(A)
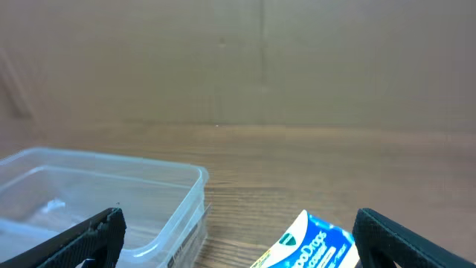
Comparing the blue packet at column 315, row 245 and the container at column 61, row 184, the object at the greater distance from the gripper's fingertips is the container.
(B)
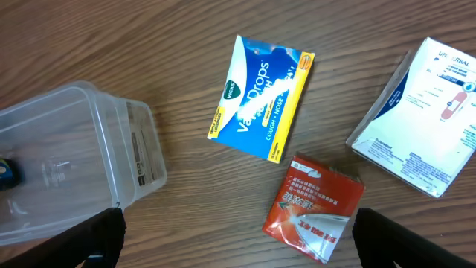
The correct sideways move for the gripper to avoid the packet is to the left.
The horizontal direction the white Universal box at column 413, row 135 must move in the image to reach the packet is left.
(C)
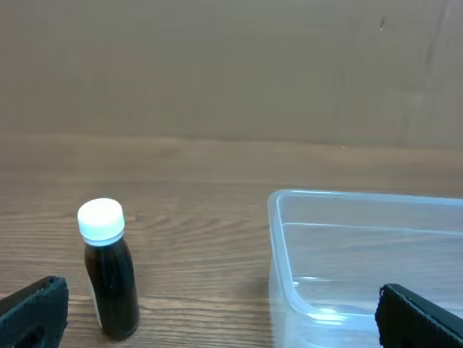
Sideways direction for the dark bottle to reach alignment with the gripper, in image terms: right.
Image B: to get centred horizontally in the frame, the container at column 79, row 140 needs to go right.
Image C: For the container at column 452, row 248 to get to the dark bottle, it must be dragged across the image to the left.
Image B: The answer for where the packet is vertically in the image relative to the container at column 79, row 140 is down.
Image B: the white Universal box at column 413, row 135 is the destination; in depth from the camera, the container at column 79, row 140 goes closer
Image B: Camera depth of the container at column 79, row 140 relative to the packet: farther.
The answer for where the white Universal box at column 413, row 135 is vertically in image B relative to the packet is up.
